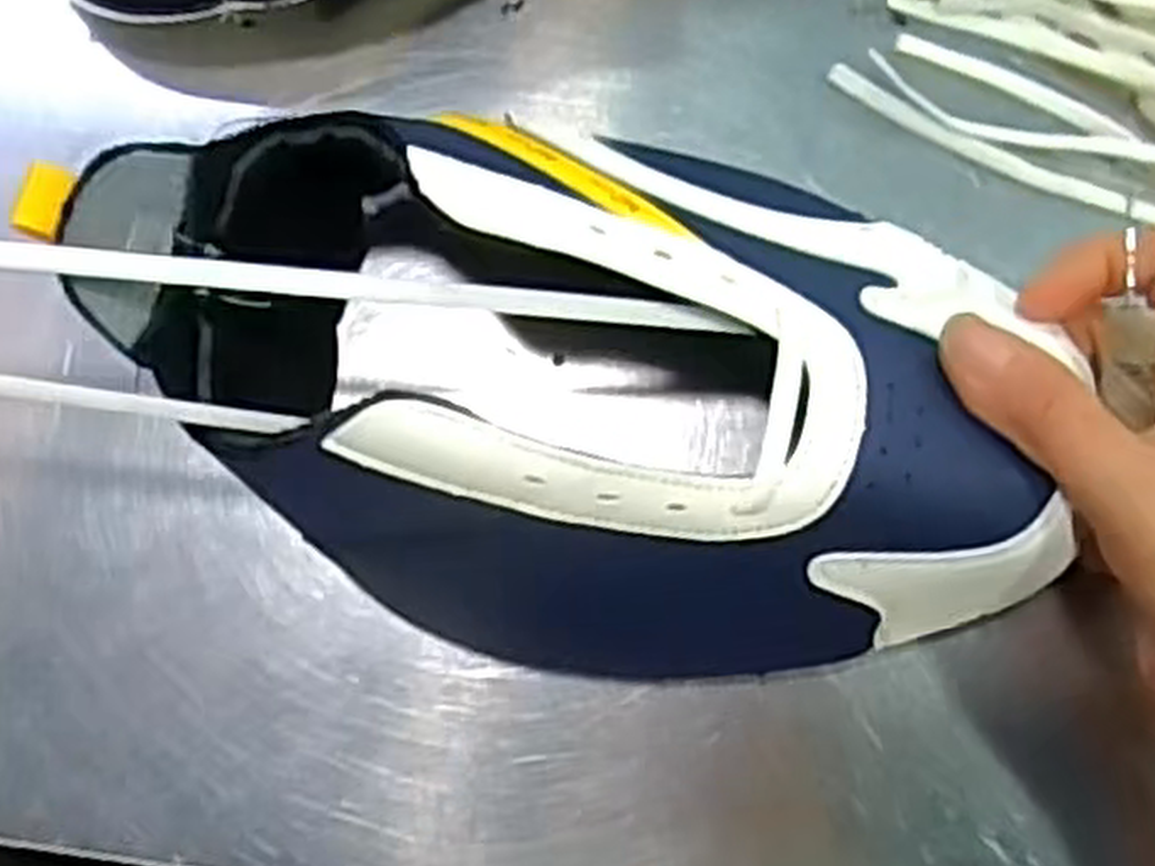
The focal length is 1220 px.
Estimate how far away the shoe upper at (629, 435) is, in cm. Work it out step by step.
Endpoints: (54, 219), (1090, 375)
Real span ≈ 26.2 cm
Apparent span = √((1090 - 54)² + (375 - 219)²) = 1048 px
Distance from the camera = focal length · real span / apparent span = 1220 · 26.2 / 1048 = 30.5 cm
